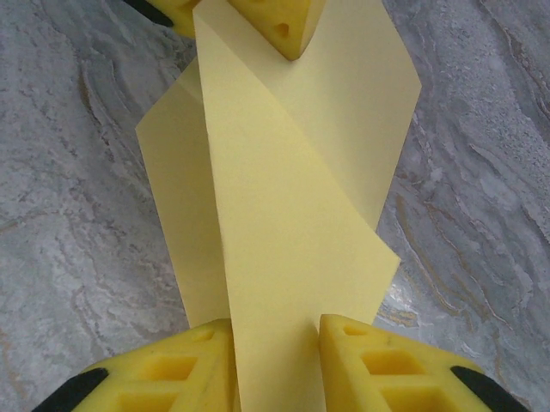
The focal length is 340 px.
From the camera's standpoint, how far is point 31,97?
114 mm

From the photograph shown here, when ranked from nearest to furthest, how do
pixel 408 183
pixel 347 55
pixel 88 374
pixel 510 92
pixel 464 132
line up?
pixel 88 374
pixel 347 55
pixel 408 183
pixel 464 132
pixel 510 92

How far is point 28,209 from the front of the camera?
0.333 ft

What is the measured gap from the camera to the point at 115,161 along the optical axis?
0.115m

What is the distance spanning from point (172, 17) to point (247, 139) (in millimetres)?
40

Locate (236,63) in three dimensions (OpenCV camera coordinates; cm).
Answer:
(-1.0, -3.7, 8.7)

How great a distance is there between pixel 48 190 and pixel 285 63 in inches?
3.30

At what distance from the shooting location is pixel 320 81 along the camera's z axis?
112 mm

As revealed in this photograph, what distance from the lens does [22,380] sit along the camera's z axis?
3.43 inches

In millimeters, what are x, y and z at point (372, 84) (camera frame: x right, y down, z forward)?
(40, -51, 140)

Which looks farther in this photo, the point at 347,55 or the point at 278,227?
the point at 347,55

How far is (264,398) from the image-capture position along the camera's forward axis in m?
0.084

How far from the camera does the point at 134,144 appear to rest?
4.68 inches

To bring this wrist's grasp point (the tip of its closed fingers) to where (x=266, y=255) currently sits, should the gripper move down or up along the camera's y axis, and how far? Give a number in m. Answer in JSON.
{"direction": "up", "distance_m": 0.023}

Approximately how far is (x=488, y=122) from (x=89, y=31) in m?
0.198

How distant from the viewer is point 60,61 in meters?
0.121

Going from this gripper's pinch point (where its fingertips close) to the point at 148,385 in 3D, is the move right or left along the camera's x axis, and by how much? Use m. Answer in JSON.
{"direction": "left", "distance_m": 0.024}

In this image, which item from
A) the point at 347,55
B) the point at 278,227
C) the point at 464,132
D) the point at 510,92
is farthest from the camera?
the point at 510,92

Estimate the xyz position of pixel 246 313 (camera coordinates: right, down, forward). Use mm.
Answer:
(-7, 26, 81)

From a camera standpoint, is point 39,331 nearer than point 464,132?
Yes

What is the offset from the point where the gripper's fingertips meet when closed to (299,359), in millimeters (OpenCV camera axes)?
(5, 6, -2)

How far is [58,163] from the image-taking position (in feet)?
0.356

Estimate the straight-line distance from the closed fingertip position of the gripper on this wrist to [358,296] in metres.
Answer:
0.034

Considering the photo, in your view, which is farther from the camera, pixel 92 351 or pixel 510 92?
pixel 510 92

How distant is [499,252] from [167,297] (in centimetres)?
14.4

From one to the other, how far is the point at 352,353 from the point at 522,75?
22.8 cm

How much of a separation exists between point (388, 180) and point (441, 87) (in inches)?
3.00
